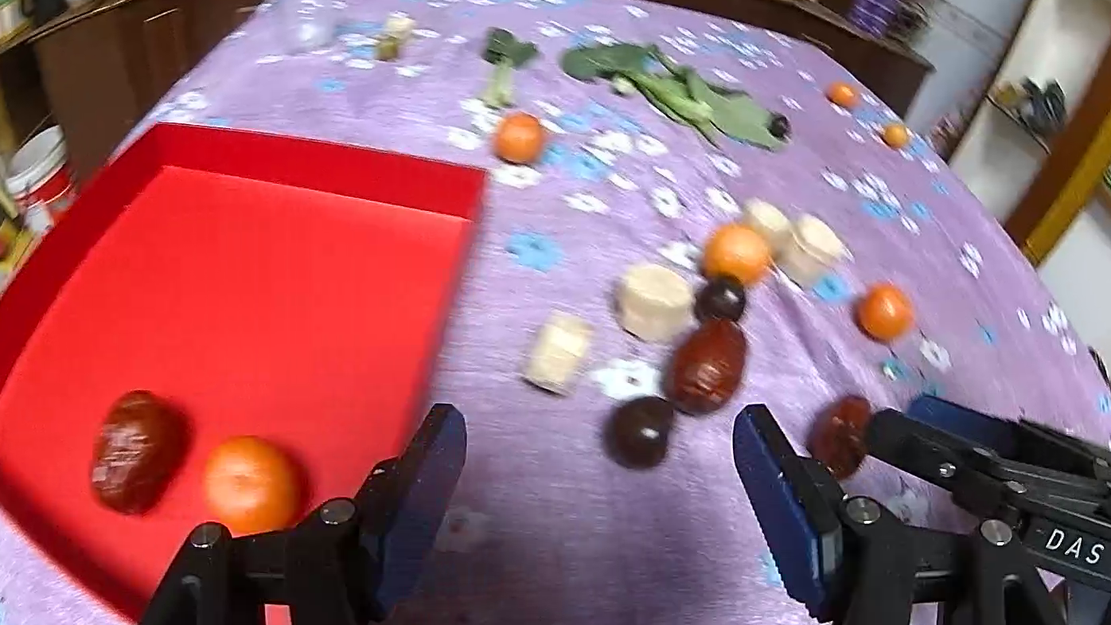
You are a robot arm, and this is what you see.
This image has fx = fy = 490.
Query: Which way in the image, up or down, should the robot move the dark round fruit at (639, 427) to put it at the orange at (736, 251)?
(a) up
(b) down
Result: (a) up
Query: The red tray at (272, 283) doesn't move. Which way, right or left, does the dark round fruit at (639, 427) need to travel in the image to reach it?
(a) right
(b) left
Result: (b) left
Query: Is the red tray at (272, 283) found to the left or right of the orange at (736, 251) in this wrist-cam image?
(a) left
(b) right
Result: (a) left
Query: To put the dark round fruit at (639, 427) at the red tray at (272, 283), which way in the frame must it move? Pick up or down.
(a) down
(b) up
Result: (b) up
Query: Would a 5.6 cm gap between the fingers be too small for the dark round fruit at (639, 427)?
(a) Yes
(b) No
Result: (b) No
